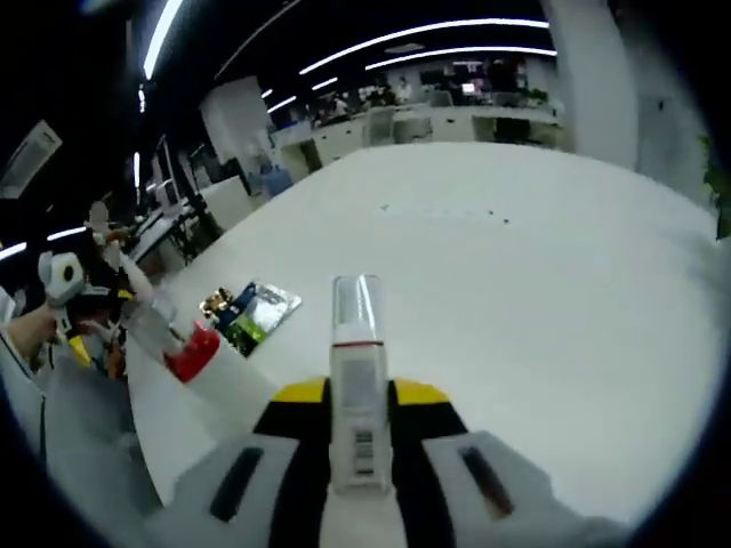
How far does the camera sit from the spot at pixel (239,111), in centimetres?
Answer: approx. 341.6 centimetres
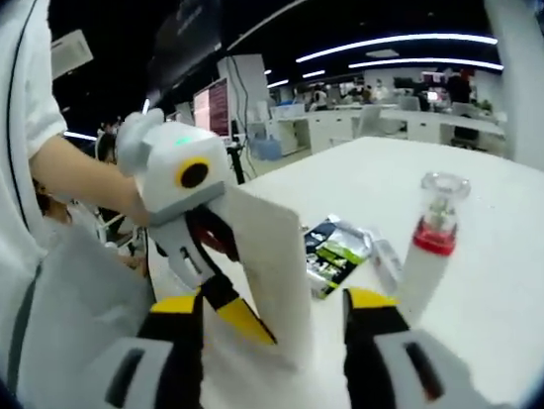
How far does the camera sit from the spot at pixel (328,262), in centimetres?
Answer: approx. 29.0 centimetres
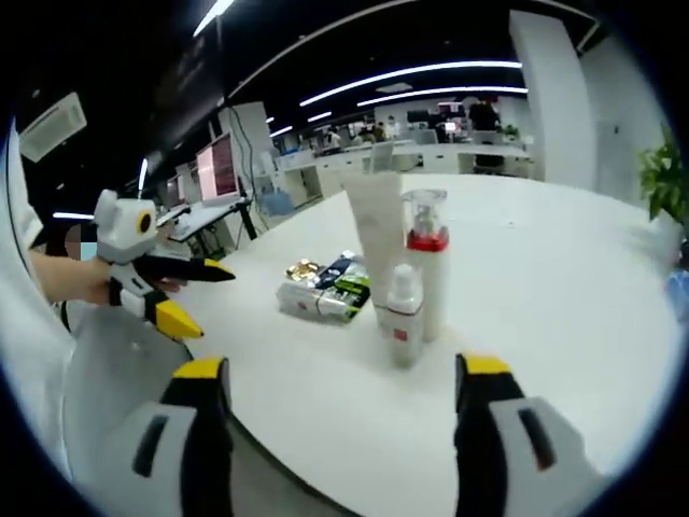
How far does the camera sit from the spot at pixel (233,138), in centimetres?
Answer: approx. 59.6 centimetres
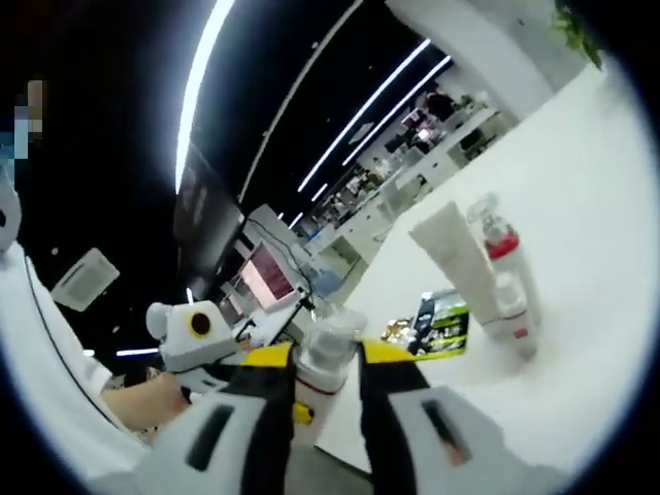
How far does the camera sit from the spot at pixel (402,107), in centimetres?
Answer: approx. 465.1 centimetres
